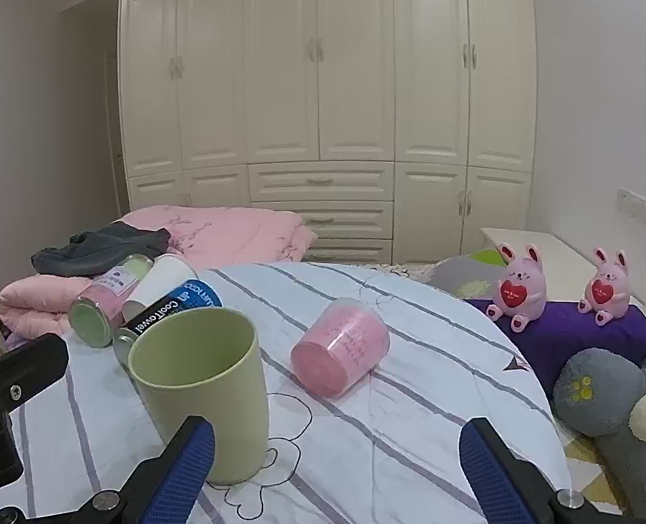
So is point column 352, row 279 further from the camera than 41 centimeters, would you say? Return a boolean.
True
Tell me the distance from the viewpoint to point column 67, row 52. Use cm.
~243.8 centimeters
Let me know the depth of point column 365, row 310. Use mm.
~327 millimeters
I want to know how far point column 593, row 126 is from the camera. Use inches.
~49.2 inches
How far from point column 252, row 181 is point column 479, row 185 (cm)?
~124.2 centimeters
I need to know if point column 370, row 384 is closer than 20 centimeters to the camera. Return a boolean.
False
